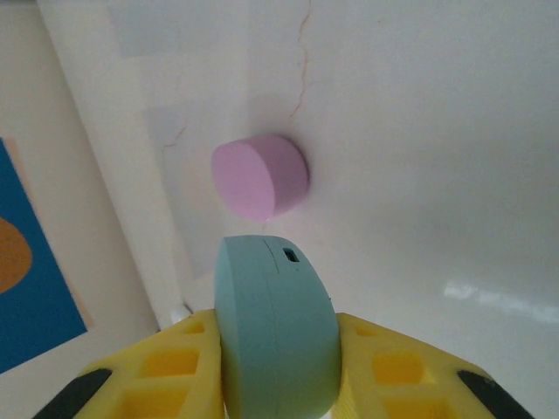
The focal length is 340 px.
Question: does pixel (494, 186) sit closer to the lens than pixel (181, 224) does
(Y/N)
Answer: Y.

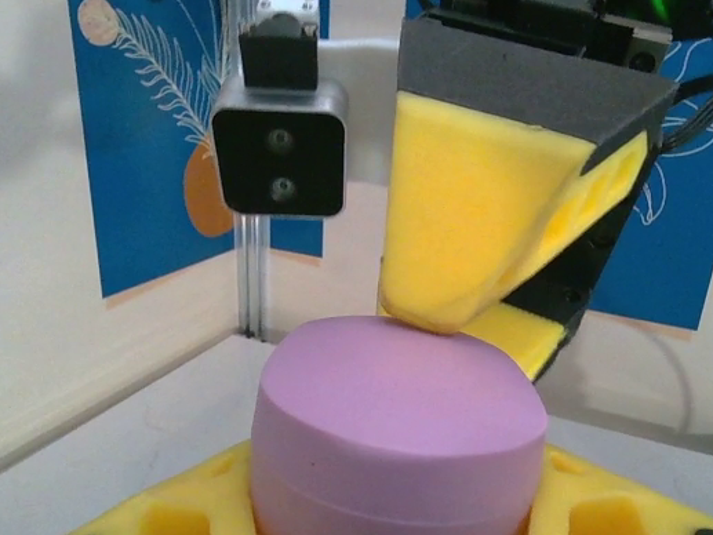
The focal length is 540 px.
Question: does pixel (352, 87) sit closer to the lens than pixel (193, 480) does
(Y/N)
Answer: N.

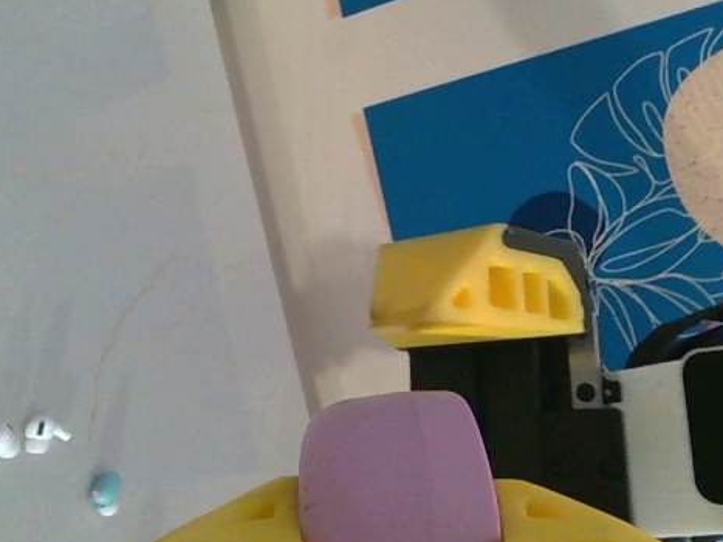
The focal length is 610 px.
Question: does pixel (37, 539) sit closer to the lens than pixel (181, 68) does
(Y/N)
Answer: Y.

